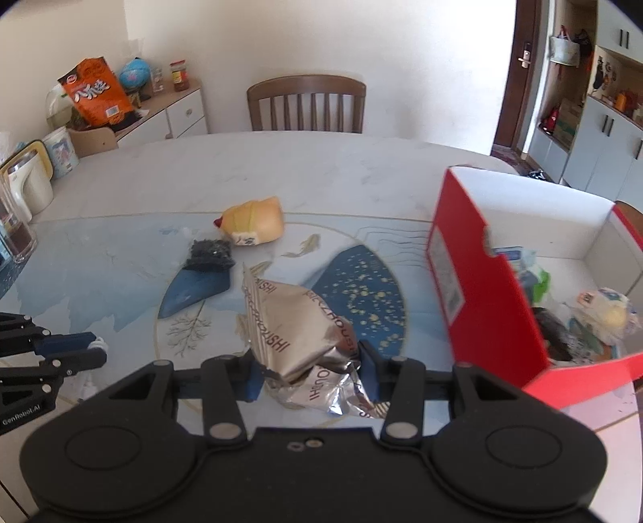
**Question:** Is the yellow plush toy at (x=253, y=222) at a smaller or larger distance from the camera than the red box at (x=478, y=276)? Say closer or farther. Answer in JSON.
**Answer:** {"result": "farther"}

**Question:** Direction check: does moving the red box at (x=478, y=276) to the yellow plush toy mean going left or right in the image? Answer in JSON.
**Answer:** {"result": "left"}

